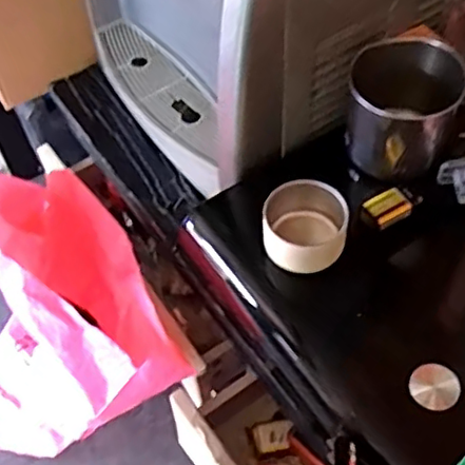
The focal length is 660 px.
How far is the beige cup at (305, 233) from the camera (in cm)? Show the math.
Edges: (305, 179), (305, 275)
Real size ≈ 7.8 cm
Size in the image = 275 - 179 = 96 px
Distance = focal length * real size / size in the image = 660 * 7.8 / 96 = 53.6 cm
